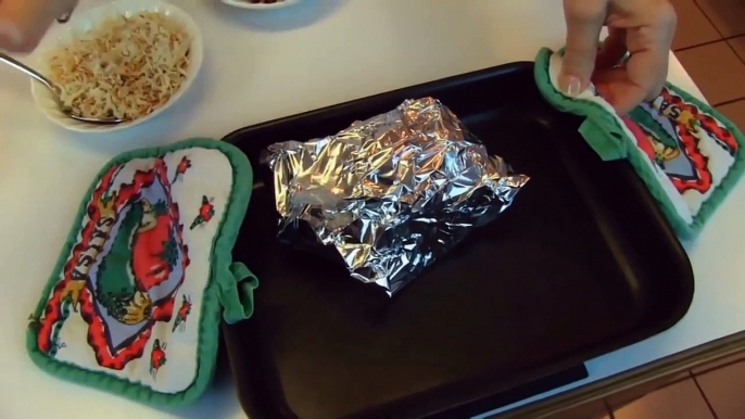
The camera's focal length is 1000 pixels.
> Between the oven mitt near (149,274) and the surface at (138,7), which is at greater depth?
The surface at (138,7).
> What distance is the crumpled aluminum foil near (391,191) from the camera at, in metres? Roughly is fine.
Around 0.76 metres.
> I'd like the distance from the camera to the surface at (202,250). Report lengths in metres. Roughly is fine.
Around 0.75 metres.
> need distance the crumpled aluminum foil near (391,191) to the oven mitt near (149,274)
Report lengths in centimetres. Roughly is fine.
Around 20 centimetres.
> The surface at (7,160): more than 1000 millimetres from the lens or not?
No.
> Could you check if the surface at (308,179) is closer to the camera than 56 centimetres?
No.
